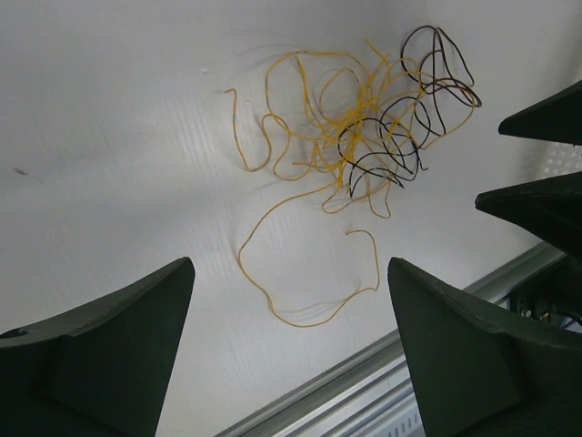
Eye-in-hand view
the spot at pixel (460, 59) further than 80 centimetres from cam No
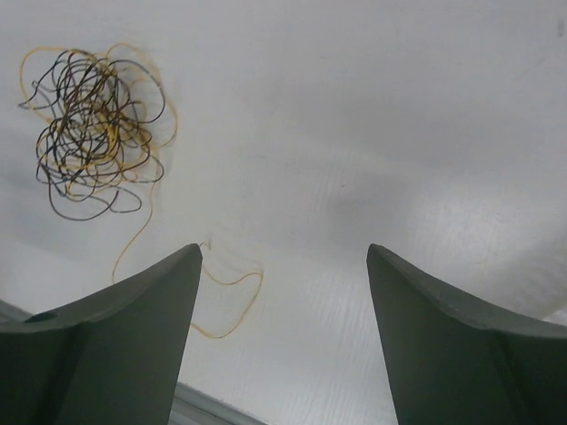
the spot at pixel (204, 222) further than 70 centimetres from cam No
